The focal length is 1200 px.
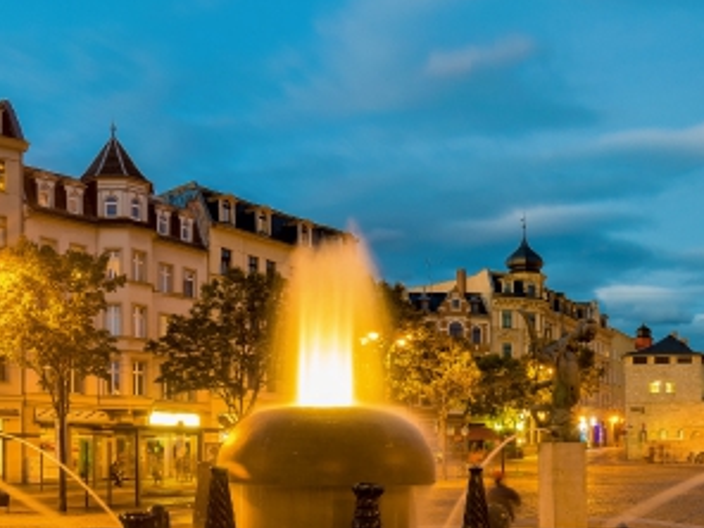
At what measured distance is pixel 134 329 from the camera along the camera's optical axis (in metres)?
63.6

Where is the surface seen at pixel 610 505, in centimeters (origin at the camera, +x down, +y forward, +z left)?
(812, 4061, -859)

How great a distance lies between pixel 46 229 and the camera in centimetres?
6019

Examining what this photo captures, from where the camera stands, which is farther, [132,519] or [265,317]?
[265,317]

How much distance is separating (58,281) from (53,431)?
1806 centimetres

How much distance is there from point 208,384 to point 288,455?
38.8 meters

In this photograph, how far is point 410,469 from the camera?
1326 centimetres

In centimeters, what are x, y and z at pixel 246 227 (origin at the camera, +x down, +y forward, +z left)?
(-229, 7728, 682)

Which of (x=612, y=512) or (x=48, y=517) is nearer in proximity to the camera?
(x=48, y=517)

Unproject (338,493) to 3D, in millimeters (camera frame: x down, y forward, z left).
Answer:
(2492, 12931, 143)

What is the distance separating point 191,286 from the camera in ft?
227

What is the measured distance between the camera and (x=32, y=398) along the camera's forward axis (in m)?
56.9

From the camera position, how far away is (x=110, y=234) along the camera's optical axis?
208 ft

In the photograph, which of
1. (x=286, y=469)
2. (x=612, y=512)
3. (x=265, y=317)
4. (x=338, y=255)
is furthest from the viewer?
(x=265, y=317)

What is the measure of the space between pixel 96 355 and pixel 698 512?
20.1 m

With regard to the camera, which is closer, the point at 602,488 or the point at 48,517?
the point at 48,517

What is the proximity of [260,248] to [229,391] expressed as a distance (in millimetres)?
26810

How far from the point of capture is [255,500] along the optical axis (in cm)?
1322

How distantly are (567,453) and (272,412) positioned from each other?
23.4 feet

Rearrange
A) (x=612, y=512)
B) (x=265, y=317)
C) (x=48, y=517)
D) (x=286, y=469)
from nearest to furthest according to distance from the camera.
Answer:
(x=286, y=469) → (x=48, y=517) → (x=612, y=512) → (x=265, y=317)

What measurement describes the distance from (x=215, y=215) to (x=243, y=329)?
2465 centimetres

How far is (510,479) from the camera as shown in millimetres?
60176

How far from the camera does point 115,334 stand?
204 ft
